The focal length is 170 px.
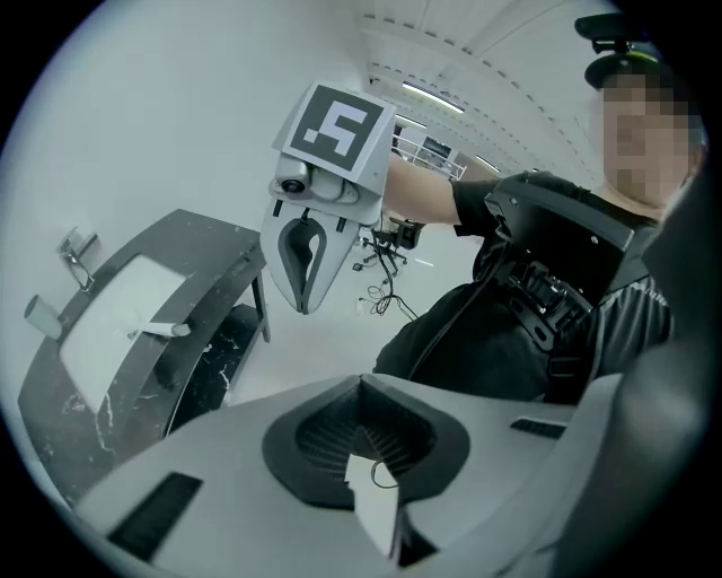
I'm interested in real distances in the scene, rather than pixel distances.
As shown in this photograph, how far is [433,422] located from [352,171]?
0.490 ft

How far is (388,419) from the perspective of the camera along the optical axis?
0.076m

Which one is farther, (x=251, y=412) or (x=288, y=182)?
(x=288, y=182)

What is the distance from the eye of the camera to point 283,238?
0.501ft

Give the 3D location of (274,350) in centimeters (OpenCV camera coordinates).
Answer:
(-77.0, 54.1, 135.1)

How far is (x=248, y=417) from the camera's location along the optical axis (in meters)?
0.050

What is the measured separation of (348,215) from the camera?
14.4 centimetres

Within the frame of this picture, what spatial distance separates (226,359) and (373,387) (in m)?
1.150

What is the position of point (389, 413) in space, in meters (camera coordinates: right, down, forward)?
(0.014, 0.064, 0.075)

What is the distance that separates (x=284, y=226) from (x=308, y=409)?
0.490 ft

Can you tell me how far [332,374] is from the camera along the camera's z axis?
139.4 cm

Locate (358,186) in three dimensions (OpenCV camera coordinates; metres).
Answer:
(-0.004, -0.089, 0.134)

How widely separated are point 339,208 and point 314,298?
8.7 cm

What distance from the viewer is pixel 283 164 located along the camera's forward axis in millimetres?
108

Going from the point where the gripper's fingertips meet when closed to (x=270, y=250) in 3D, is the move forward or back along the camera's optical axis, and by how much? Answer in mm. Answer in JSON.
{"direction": "forward", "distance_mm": 44}

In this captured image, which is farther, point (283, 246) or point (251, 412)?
point (283, 246)

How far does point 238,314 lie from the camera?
101.7cm

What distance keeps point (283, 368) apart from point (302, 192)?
59.43 inches

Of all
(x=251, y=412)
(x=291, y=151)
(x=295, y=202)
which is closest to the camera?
(x=251, y=412)

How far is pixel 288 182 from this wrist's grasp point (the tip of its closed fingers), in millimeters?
154

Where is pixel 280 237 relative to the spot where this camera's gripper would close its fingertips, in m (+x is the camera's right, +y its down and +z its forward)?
(-0.087, -0.103, 0.041)

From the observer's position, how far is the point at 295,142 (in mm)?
100

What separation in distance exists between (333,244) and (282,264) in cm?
5.4

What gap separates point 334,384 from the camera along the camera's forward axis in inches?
3.55

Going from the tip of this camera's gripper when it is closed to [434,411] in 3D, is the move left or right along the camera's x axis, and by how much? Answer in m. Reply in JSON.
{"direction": "right", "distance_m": 0.022}

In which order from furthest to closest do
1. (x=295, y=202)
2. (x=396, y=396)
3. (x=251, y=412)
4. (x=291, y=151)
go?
(x=295, y=202)
(x=291, y=151)
(x=396, y=396)
(x=251, y=412)
